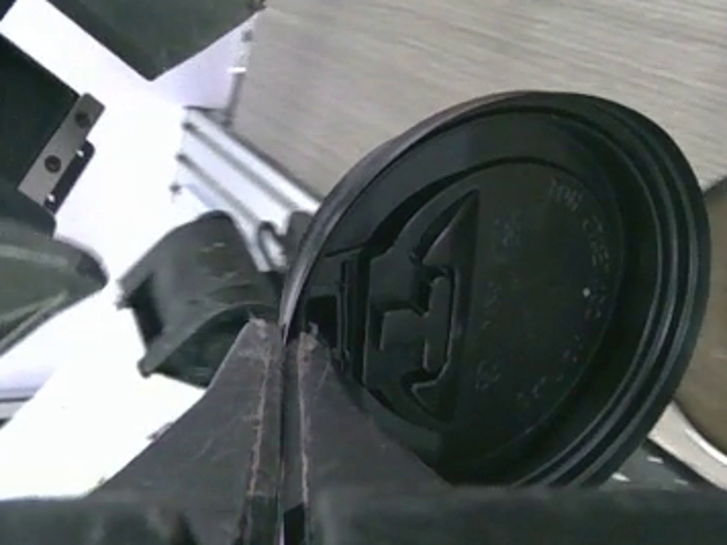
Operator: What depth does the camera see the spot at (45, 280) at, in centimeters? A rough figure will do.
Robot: 21
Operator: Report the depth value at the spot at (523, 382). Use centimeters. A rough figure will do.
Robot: 18
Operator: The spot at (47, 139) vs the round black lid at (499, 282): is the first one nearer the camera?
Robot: no
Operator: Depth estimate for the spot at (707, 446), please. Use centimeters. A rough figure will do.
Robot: 27
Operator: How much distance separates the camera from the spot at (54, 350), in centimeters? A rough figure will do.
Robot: 76
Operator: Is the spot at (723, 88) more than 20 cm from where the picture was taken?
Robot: yes
